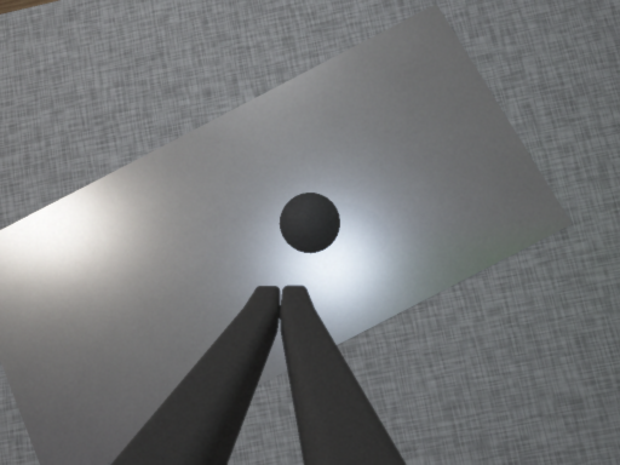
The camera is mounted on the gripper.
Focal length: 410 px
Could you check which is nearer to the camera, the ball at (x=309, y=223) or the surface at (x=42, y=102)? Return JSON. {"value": "ball at (x=309, y=223)"}
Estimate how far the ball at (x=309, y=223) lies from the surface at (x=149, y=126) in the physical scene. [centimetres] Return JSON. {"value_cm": 22}
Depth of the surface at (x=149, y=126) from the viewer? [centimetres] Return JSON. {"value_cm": 43}
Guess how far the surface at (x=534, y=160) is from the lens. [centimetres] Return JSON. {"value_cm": 40}
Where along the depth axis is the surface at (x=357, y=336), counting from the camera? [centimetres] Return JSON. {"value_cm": 39}
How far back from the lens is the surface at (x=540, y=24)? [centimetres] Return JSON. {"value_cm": 42}
